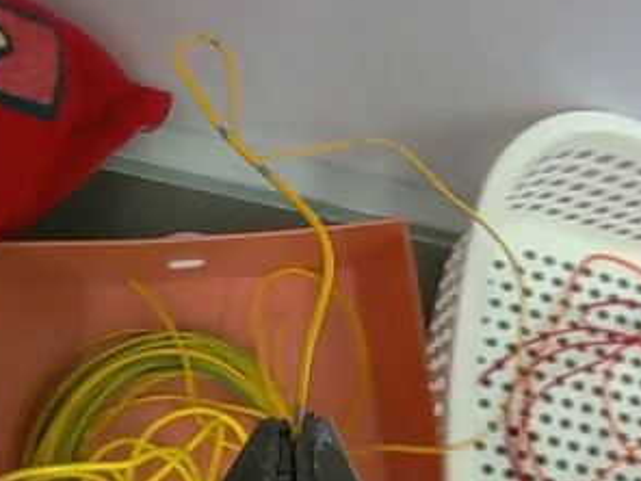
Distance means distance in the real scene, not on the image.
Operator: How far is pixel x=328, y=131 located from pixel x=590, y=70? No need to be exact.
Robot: Approx. 5 inches
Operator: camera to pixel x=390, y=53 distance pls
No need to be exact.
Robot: Approx. 14 inches
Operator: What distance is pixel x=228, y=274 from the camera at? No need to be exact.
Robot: Approx. 15 inches
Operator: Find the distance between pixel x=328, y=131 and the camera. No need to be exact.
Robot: Approx. 17 inches
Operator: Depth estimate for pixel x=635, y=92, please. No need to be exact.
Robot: Approx. 15 inches
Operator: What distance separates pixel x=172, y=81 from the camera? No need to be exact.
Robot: Approx. 15 inches
